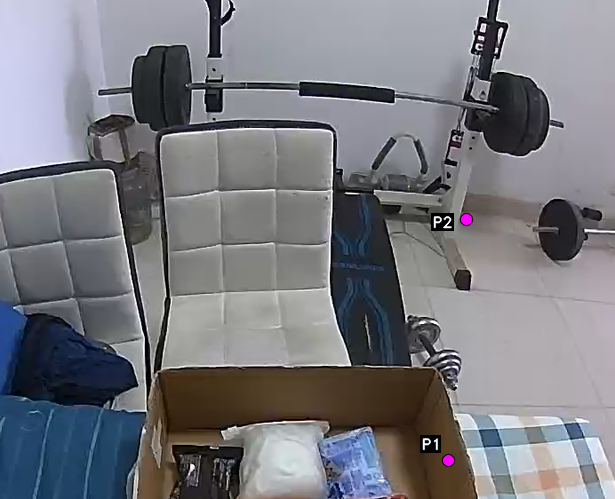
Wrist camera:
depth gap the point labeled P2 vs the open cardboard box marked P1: 2.01 m
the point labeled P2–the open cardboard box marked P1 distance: 2.13 m
